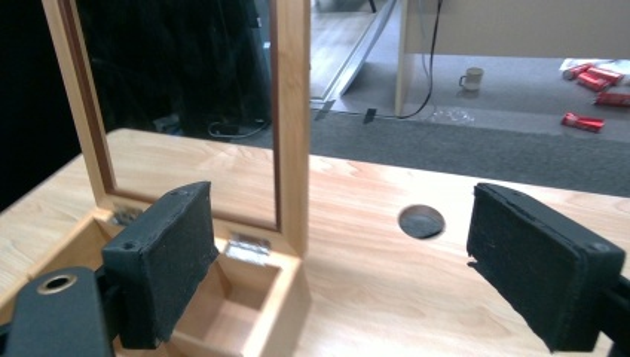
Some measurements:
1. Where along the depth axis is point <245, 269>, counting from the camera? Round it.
Estimated at 27 centimetres.
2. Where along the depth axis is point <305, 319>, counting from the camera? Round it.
Estimated at 29 centimetres.
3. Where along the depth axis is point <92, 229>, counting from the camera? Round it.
Estimated at 32 centimetres.
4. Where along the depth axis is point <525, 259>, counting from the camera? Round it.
Estimated at 7 centimetres.
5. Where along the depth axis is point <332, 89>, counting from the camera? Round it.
Estimated at 194 centimetres.
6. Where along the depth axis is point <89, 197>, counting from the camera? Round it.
Estimated at 45 centimetres.
